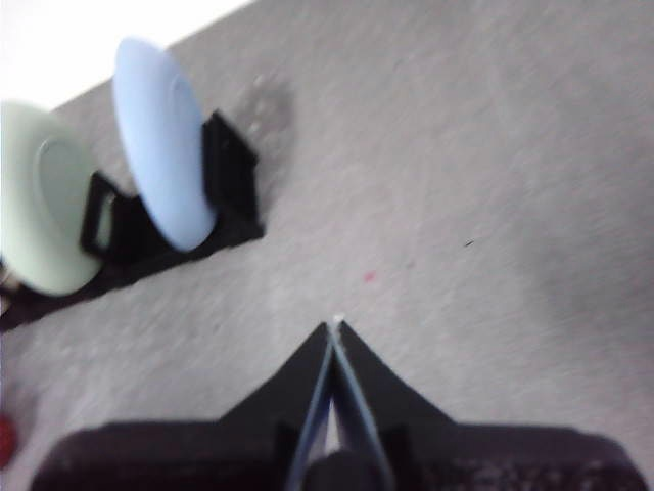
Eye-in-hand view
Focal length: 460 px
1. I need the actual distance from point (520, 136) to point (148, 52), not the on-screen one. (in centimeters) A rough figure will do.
About 32 centimeters apart.
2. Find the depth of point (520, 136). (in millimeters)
Approximately 402 millimeters.
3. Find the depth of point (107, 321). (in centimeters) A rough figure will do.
Depth: 50 centimeters.
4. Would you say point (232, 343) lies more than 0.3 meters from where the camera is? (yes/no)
yes
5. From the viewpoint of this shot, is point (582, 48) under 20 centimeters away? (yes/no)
no
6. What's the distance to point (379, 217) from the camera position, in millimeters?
Somewhere near 424 millimeters.
